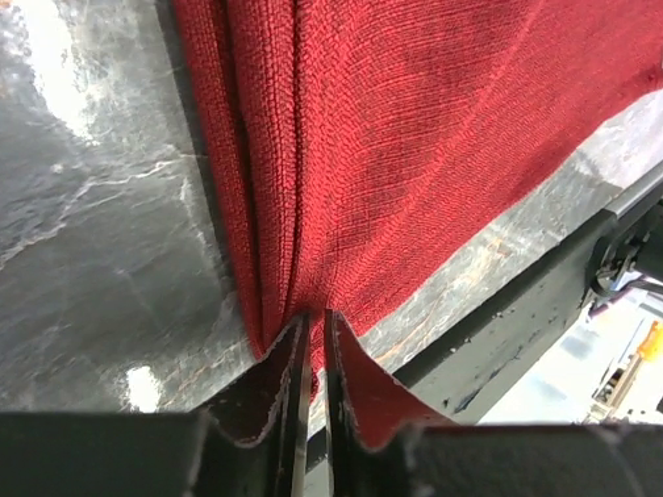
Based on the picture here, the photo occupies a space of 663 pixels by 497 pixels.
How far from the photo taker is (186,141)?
3.91 inches

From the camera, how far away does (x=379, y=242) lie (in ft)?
0.518

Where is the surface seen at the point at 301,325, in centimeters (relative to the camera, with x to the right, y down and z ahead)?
(-0.8, 2.0, 13.5)

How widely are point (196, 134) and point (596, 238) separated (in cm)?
35.7

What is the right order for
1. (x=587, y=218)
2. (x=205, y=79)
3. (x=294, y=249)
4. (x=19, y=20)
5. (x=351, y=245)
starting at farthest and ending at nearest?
(x=587, y=218) → (x=351, y=245) → (x=294, y=249) → (x=205, y=79) → (x=19, y=20)

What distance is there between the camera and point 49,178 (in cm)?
8.4

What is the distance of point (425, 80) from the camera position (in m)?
0.139

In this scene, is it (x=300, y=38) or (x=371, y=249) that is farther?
(x=371, y=249)

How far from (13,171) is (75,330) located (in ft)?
0.115

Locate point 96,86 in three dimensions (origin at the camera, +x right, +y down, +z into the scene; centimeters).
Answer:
(-3.8, -2.6, 8.3)

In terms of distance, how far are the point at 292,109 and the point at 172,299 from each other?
0.162 ft

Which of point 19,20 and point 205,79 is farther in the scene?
point 205,79

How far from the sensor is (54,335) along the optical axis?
97mm

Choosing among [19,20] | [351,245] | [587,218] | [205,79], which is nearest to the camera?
[19,20]

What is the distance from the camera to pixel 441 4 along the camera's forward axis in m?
0.129

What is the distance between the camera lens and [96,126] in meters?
0.086

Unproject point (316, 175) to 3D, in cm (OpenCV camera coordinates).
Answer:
(-0.4, -1.7, 12.0)

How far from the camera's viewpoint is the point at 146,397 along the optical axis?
123 mm

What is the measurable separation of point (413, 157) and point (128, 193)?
8.3 centimetres

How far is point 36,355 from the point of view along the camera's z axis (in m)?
0.096

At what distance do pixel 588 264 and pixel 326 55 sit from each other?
0.355 meters

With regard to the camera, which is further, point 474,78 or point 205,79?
point 474,78
